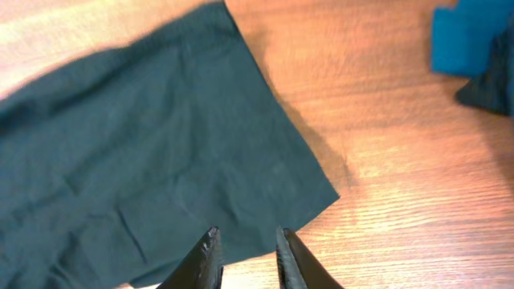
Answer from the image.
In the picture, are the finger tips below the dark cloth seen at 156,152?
Yes.
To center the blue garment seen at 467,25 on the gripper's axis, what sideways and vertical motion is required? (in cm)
Go 22.9 cm right and 7.2 cm up.
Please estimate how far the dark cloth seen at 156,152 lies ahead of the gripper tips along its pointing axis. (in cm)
About 18.4 cm.
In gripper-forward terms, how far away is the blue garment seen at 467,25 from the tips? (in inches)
About 9.4 in.
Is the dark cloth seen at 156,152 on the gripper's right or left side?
Should be left.
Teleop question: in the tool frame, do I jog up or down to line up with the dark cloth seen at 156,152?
The gripper should go down.
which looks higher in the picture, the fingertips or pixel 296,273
The fingertips are higher in the picture.
